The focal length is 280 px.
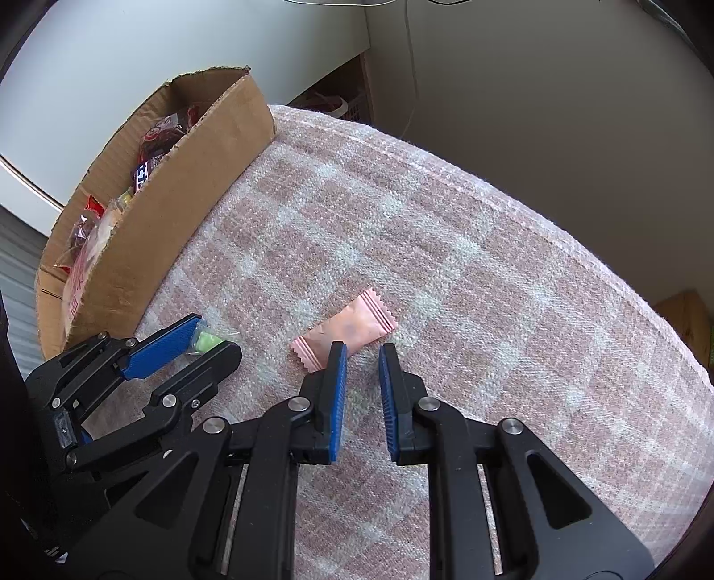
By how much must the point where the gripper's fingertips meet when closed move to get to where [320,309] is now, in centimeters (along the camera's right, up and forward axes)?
(-2.1, 2.2, 1.0)

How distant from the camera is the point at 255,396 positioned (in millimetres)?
129

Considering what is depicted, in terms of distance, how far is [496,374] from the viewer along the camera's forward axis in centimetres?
11.5

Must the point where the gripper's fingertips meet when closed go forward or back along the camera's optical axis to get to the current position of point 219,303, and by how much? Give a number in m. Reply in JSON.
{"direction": "forward", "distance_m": 0.020}

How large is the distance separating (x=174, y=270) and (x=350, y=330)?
0.137m

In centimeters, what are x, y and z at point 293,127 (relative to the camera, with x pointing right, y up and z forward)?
(-5.1, 12.0, 18.6)

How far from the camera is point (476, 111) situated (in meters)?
0.429

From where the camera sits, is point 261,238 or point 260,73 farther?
point 260,73

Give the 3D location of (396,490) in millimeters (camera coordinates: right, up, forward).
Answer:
(18, -101, 104)

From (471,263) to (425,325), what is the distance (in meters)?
0.041

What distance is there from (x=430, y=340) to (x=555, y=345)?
6.9cm

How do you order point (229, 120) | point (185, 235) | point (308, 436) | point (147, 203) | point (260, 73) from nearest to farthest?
1. point (308, 436)
2. point (147, 203)
3. point (229, 120)
4. point (185, 235)
5. point (260, 73)

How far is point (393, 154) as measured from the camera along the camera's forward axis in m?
0.164

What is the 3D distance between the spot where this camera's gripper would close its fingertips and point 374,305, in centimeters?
2.6

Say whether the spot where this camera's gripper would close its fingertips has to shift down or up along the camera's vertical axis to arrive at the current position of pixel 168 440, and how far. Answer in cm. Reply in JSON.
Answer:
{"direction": "down", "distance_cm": 2.4}

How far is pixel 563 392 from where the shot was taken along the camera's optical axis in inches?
4.09

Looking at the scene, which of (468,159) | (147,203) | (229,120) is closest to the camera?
(147,203)

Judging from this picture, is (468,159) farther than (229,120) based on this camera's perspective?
Yes

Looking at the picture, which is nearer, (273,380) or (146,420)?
(146,420)

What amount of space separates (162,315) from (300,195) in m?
0.127

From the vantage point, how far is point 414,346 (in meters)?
0.126

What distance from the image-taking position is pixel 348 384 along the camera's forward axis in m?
0.125

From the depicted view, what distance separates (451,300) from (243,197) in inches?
5.87

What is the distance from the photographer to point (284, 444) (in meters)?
0.061

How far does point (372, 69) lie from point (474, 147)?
29.8 centimetres

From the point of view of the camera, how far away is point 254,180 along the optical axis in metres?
0.179

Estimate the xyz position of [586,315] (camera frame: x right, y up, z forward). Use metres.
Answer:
(0.127, -0.019, 0.114)
